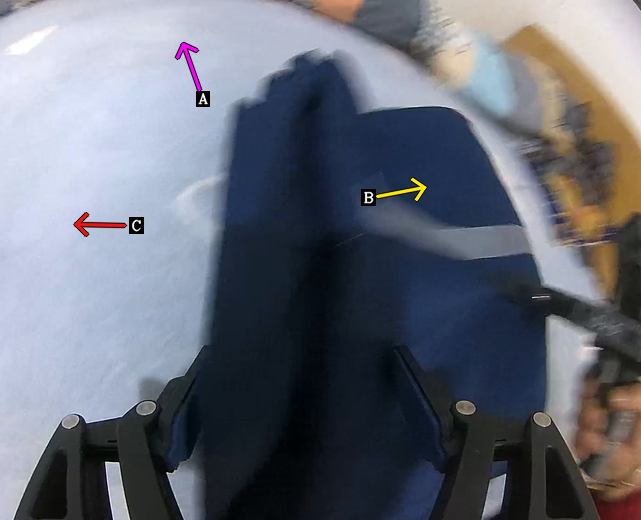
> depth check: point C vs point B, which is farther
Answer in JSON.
{"answer": "point B"}
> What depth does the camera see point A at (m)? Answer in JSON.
{"answer_m": 0.216}
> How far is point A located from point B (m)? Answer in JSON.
{"answer_m": 0.284}
